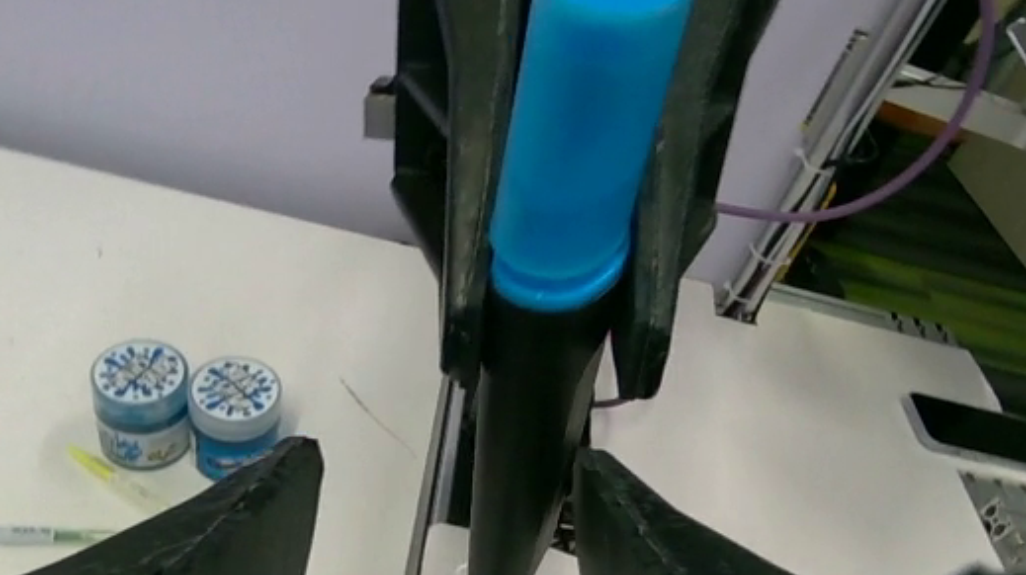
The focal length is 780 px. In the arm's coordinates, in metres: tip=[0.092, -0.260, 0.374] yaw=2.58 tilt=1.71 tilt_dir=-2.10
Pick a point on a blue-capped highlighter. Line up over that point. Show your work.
Blue-capped highlighter: at (611, 6)
Where the gripper would land: (441, 461)
Offset right in the image: about 0.000 m
Offset up in the image: about -0.021 m (as if seen from straight overhead; perspective puts the point's pixel above the landing spot)
Image right, in the arm's axes = (cos(yaw), sin(yaw)) = (cos(2.58), sin(2.58)) = (-0.846, 0.533)
Image up, in the arm's axes = (-sin(yaw), cos(yaw)) = (-0.533, -0.846)
Move = offset right * image right + offset up * image up = 0.000 * (-0.846, 0.533) + (-0.021) * (-0.533, -0.846) = (0.011, 0.018) m
New position = tip + move = (0.092, -0.260) + (0.011, 0.018) = (0.103, -0.242) m
Length of the move = sqrt(0.011^2 + 0.018^2) = 0.021 m
Already lined up (within 0.02 m)? 0.021 >= 0.02, so no
